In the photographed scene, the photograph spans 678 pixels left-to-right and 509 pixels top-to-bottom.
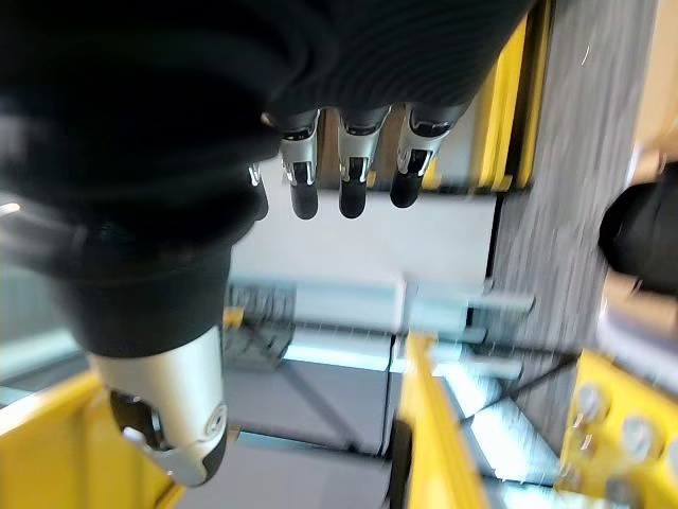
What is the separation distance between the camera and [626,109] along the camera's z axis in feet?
3.259

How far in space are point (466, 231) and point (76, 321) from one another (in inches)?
92.26

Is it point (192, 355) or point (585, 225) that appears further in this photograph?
point (585, 225)

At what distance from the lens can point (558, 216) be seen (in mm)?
1345

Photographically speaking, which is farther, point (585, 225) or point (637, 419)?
point (585, 225)

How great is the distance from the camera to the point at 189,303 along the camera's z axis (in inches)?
2.93

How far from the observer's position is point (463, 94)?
0.224ft

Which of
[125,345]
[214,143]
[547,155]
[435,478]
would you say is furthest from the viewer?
[547,155]

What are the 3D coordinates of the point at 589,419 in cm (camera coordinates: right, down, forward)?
(64.9, 38.0, 79.9)

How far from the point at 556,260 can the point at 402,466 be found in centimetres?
111.3

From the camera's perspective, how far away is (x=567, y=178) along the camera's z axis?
1299 mm

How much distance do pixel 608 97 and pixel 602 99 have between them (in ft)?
0.100

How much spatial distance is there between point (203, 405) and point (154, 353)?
0.026 meters

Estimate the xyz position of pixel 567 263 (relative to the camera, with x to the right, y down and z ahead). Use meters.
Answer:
(0.933, -0.015, 1.265)

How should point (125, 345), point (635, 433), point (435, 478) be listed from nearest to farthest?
point (125, 345), point (435, 478), point (635, 433)

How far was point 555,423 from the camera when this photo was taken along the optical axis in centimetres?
123.1

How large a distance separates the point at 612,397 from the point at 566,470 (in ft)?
0.916

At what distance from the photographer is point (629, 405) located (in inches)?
27.04

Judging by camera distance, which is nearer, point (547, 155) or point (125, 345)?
point (125, 345)

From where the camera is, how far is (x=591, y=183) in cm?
114.8

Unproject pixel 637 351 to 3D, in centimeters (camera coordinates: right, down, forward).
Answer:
(37.4, 10.2, 38.7)

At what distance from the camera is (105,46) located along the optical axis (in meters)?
0.034
